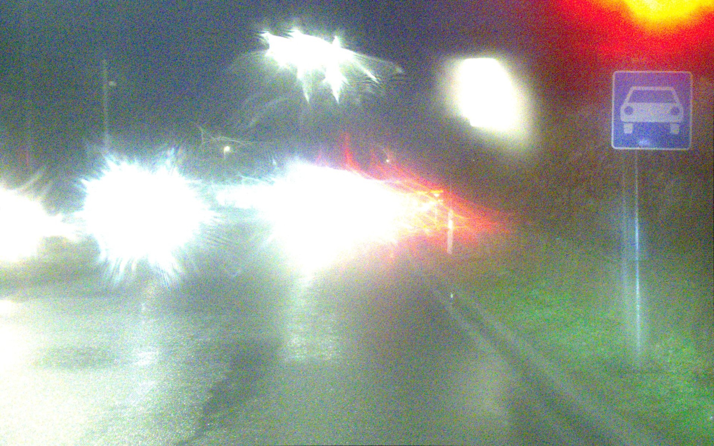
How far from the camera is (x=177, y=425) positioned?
27.3 ft

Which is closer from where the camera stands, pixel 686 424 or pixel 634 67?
pixel 686 424

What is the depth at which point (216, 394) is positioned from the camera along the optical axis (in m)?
9.89

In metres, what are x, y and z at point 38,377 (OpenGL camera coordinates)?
(-2.60, -1.30, -10.46)

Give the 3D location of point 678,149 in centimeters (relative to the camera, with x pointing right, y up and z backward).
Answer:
(246, 52, -968)

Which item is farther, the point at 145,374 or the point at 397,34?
the point at 397,34

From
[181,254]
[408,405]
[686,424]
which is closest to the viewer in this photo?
[686,424]

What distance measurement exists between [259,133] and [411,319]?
5499 centimetres

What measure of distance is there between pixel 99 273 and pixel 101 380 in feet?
45.6

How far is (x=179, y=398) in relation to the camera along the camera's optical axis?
9453mm

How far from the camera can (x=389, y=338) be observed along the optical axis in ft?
44.6

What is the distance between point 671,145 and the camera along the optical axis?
969 cm

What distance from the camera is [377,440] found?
26.4 ft

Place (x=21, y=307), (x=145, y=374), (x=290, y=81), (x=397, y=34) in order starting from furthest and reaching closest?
(x=290, y=81) → (x=397, y=34) → (x=21, y=307) → (x=145, y=374)

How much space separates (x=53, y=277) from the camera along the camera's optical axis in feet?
72.4

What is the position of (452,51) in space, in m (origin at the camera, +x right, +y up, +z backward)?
(1.87, 3.18, -24.36)

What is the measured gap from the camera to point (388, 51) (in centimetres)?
2430

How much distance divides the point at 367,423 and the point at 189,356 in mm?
3506

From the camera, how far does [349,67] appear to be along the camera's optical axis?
7024cm

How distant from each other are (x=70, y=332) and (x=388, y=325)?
144 inches

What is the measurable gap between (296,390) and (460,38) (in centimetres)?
1543

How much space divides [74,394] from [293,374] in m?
1.95
